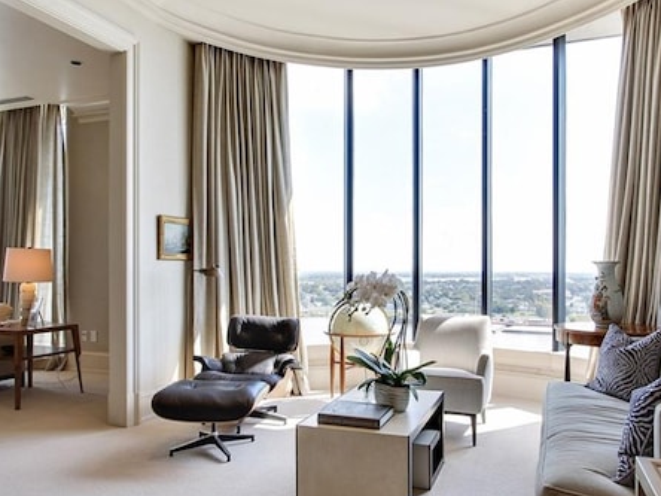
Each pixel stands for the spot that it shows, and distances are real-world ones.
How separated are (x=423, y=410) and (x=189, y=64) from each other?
142 inches

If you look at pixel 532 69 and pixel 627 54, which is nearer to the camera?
pixel 627 54

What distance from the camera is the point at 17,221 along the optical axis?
6.00 meters

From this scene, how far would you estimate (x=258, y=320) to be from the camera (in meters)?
4.16

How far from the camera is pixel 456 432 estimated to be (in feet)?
11.7

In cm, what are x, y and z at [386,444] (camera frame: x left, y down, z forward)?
(-25, 89, 226)

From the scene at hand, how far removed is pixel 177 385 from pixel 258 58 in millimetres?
3076

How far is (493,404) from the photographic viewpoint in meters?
4.24

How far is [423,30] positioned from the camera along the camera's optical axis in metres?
4.42

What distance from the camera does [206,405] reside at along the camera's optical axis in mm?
3014

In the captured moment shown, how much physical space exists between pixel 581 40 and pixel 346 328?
127 inches

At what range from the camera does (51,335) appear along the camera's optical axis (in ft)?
19.3

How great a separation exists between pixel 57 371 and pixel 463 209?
4755 mm

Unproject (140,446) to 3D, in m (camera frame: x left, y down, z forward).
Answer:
(1.25, 1.31, 3.39)

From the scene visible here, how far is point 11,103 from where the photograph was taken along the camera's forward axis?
18.9 feet

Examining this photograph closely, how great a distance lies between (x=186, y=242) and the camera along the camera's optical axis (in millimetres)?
4535

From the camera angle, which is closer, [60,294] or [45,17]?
[45,17]

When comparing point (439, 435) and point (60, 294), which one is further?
point (60, 294)

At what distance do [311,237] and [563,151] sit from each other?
248 cm

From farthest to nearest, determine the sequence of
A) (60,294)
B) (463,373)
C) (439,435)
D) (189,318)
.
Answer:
(60,294) → (189,318) → (463,373) → (439,435)

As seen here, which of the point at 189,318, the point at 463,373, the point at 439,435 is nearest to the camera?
the point at 439,435

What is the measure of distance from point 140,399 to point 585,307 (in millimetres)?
3707

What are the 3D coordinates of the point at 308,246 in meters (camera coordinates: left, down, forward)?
(0.21, -0.01, 5.19)
